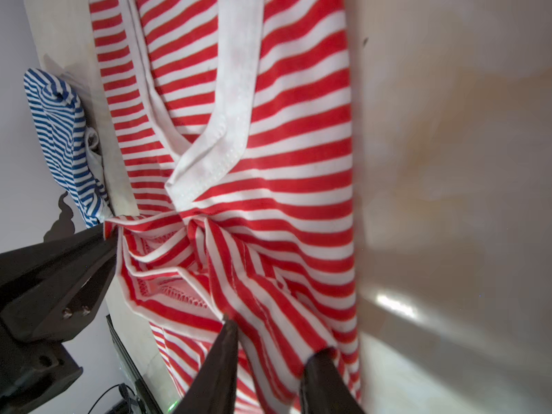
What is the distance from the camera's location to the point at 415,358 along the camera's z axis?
8.3cm

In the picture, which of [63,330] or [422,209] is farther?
[63,330]

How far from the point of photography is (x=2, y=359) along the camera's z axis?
0.124m

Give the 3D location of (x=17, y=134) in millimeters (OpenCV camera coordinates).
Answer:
(-496, -129, 416)

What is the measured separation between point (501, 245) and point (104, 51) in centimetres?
22.6

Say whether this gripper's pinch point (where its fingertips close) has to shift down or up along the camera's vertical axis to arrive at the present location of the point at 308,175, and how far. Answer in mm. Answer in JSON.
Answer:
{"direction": "up", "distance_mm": 57}

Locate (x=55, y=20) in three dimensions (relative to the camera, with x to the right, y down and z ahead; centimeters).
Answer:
(-26.7, -21.1, 25.9)

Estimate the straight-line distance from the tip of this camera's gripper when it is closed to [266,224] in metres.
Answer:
0.040

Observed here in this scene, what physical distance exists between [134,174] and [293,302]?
163 mm

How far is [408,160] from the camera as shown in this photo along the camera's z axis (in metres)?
0.068

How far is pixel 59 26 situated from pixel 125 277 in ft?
1.017

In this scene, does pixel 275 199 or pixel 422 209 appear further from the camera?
pixel 275 199

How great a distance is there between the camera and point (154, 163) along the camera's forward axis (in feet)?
0.517

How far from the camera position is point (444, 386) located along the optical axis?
0.080 meters

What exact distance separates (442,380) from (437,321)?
0.067 feet

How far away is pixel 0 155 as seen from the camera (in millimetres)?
407

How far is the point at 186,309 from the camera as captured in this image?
0.387 feet

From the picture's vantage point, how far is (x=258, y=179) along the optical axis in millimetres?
96

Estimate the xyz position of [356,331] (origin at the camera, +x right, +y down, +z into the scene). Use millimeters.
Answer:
(30, 44, 92)

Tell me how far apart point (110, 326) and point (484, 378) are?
2.556ft

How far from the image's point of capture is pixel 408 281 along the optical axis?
7.8 cm

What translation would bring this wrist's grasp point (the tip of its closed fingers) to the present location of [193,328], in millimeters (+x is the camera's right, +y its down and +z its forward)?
(-34, 7, 14)

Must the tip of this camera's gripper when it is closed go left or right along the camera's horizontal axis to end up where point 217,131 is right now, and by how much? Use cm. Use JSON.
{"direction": "left", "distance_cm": 2.1}

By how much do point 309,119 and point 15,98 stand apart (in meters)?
0.618

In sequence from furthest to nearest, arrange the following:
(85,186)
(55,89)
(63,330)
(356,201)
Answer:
(85,186) > (55,89) > (63,330) > (356,201)

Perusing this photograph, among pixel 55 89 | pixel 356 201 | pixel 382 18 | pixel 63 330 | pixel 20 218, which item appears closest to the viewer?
pixel 382 18

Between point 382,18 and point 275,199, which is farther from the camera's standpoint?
point 275,199
